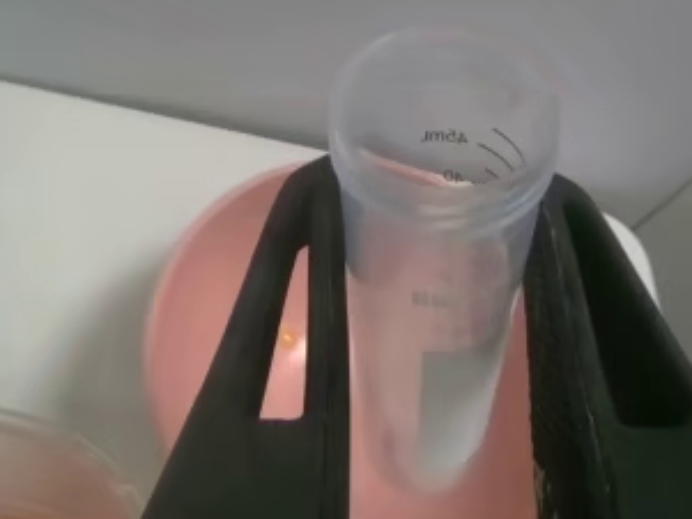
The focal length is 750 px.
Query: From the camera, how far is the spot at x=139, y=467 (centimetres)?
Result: I'd say 26.0 centimetres.
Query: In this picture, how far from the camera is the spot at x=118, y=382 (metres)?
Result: Close to 0.271 metres.
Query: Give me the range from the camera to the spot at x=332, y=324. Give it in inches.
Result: 3.8 inches, roughly.
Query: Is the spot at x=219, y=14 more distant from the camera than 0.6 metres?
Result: no
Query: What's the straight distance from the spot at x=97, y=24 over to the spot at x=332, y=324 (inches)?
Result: My estimate is 9.2 inches.
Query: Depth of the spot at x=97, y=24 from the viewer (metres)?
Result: Close to 0.287 metres.
